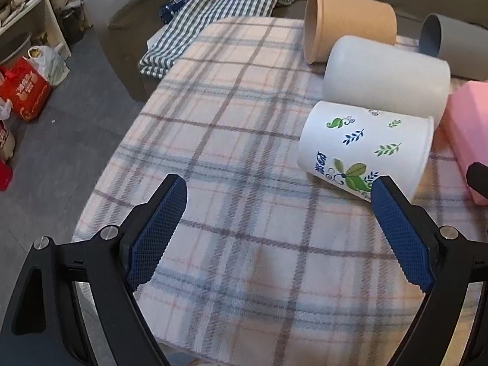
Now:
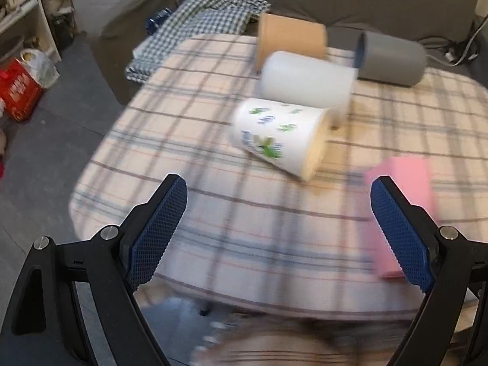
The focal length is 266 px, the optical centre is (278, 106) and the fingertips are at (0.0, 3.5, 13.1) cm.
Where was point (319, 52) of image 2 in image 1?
[390, 39]
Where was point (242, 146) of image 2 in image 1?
[310, 172]
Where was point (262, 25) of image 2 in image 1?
[319, 2]
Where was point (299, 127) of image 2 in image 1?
[403, 147]
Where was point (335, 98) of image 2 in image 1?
[427, 100]
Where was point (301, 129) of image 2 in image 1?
[407, 150]
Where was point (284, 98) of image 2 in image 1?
[359, 99]
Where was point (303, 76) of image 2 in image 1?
[386, 69]
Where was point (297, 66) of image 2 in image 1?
[375, 57]
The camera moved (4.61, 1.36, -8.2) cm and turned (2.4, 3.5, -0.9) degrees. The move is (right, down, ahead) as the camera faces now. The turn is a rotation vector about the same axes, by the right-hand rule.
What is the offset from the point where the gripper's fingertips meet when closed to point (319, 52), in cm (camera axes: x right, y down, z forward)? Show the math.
In image 1: (390, 39)
Lens distortion: too large to triangulate
Depth ~ 33.8 cm
Right of the camera ~ 5.3 cm
Down from the camera ~ -7.0 cm
From the fingertips = (right, down, depth) - fingertips = (5.3, -7.0, 33.8) - (0.0, 3.5, 13.1) = (5.3, -10.5, 20.7) cm
Would the fingertips close on that exact spot? no
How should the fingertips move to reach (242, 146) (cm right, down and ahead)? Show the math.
In image 1: (310, 172)
Lens distortion: small
Corrected for the turn = (310, 172) rotated by (-2.4, -3.5, 0.9) degrees = (293, 184)
Disparity in x = 293 - 242 = 51 px
Pixels from centre = 293 - 278 = 15 px
Depth = (focal length * move right - pixels from centre * move ahead) / disparity = (266 * 4.61 - 15 * (-8.2)) / 51 = (1226.26 - (-123)) / 51 = 1349.26 / 51 = 26.5 cm
Right of the camera = (x - centre x) * depth / focal length = (242 - 278) * 26.5 / 266 = -3.6 cm
Down from the camera = (y - centre y) * depth / focal length = (146 - 106) * 26.5 / 266 = 4.0 cm
From the fingertips = (right, down, depth) - fingertips = (-3.6, 4.0, 26.5) - (0.0, 3.5, 13.1) = (-3.6, 0.5, 13.4) cm
Would the fingertips close on that exact spot? no
